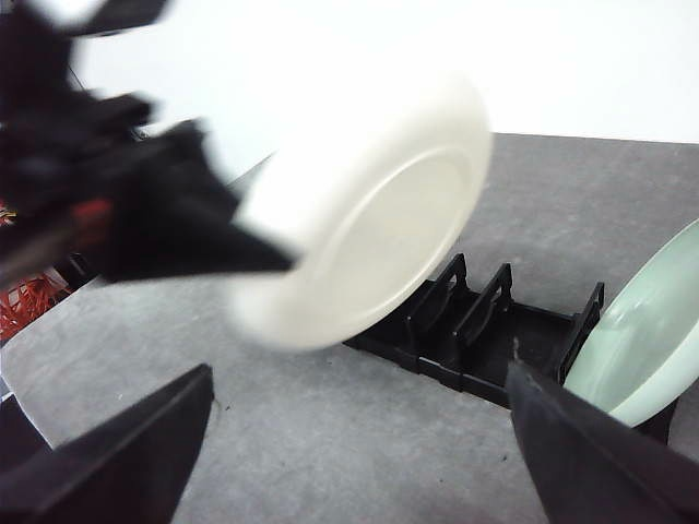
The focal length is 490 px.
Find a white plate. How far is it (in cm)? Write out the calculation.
Pixel: (369, 195)
Endpoints: (243, 329), (472, 89)
Size in pixels = √((472 - 243)² + (329 - 89)²) = 332 px
Real size ≈ 19.1 cm
Depth = focal length × real size / size in pixels = 490 × 19.1 / 332 = 28.2 cm
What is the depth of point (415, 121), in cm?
25.1
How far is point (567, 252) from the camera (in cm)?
58.0
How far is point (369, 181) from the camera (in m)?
0.252
